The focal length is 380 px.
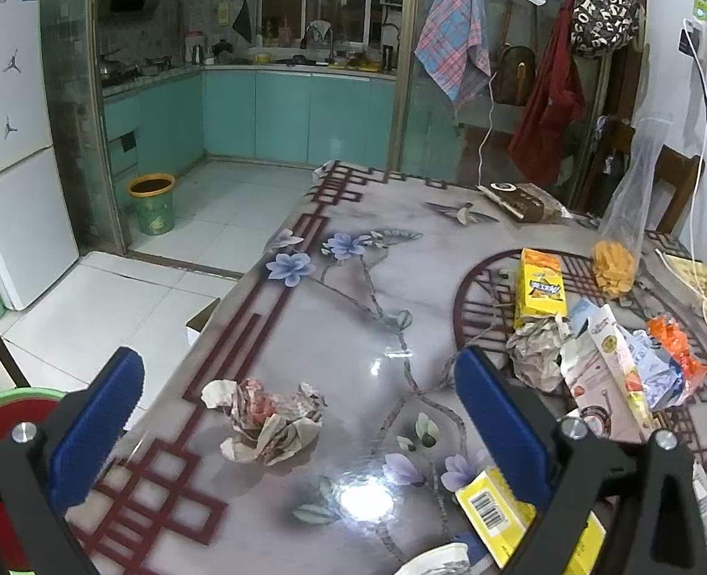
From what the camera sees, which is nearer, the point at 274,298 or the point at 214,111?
the point at 274,298

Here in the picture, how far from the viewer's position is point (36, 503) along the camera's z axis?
0.040m

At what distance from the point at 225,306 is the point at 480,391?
0.328 metres

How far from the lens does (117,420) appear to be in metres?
0.082

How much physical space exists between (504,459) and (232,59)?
3082 mm

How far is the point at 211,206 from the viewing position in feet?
6.897

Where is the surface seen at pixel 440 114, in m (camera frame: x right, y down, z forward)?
(0.298, -0.549, 1.127)

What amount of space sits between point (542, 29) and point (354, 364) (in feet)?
3.679

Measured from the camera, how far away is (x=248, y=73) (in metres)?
2.283

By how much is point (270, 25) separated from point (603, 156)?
9.054ft

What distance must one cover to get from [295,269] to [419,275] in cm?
15.2

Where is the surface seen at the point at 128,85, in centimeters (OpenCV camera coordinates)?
(-117.3, -105.7, 154.8)

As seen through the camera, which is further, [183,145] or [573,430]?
[183,145]

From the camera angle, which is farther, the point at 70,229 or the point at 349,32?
the point at 349,32

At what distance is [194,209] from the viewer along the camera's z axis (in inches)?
80.74

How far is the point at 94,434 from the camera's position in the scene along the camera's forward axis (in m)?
0.070

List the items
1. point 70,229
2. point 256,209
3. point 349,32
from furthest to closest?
point 349,32
point 256,209
point 70,229

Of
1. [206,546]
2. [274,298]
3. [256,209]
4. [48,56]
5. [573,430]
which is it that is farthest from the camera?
[256,209]

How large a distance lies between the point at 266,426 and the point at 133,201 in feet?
6.371

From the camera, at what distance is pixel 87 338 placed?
3.893 feet

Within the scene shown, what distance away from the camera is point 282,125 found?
250.4 cm

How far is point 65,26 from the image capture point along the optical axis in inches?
37.04

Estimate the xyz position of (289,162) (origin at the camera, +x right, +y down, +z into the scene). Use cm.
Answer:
(-46.2, -92.0, 266.8)
